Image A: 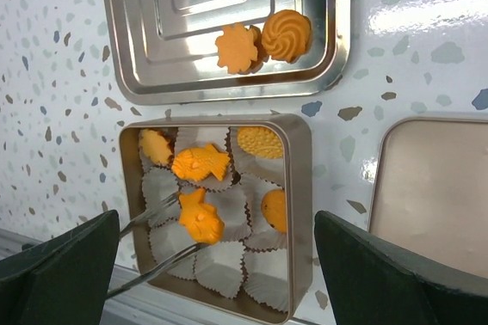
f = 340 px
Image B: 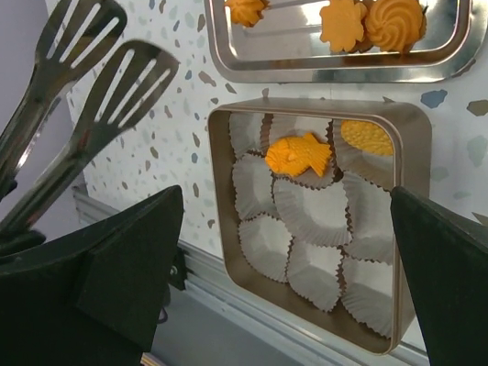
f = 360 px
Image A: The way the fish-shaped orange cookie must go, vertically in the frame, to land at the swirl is up.
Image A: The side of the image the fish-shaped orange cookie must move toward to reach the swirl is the right.
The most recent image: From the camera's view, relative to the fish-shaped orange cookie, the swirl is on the right.
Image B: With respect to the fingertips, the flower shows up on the right side of the frame.
